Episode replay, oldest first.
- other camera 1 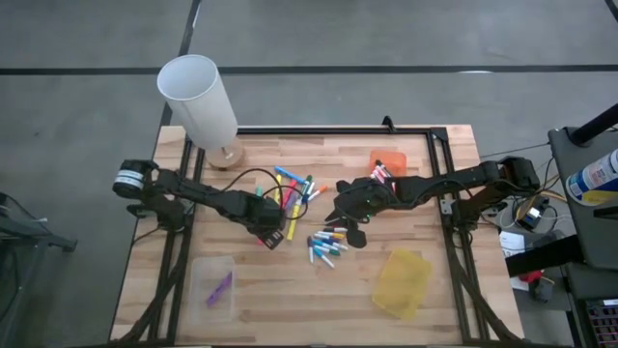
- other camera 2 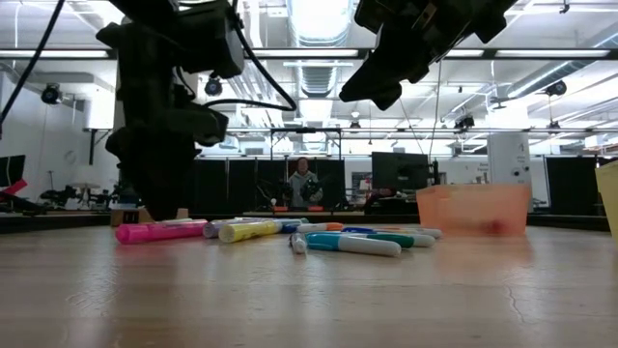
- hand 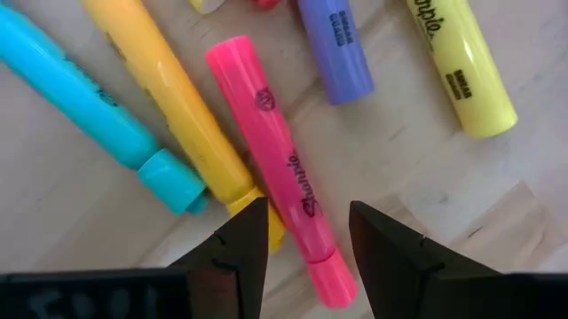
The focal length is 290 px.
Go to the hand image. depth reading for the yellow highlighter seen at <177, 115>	10.4 centimetres
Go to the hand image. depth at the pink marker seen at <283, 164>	11.0 centimetres
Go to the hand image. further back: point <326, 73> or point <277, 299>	Point <277, 299>
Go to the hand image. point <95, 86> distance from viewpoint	10.5 centimetres
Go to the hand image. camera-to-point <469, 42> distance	10.4 centimetres
